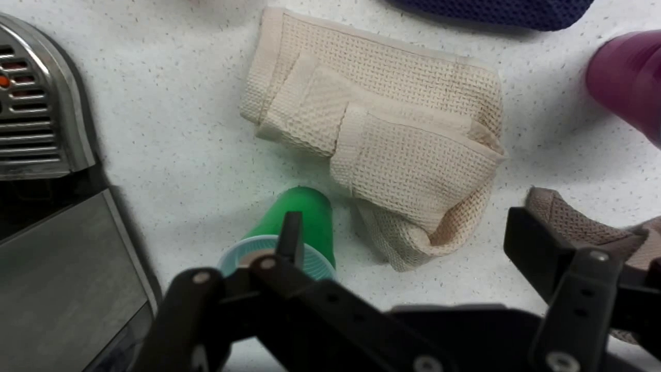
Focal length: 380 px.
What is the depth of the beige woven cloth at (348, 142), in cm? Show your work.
Actual size: about 21.3 cm
Edge pixels: (241, 114), (491, 180)
Size in the image = sqrt((491 - 241)^2 + (180 - 114)^2) = 259 px
Depth = focal length * actual size / size in the image = 380 * 21.3 / 259 = 31.3 cm
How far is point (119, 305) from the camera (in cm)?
34.5
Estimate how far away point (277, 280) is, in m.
0.107
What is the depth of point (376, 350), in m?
0.073
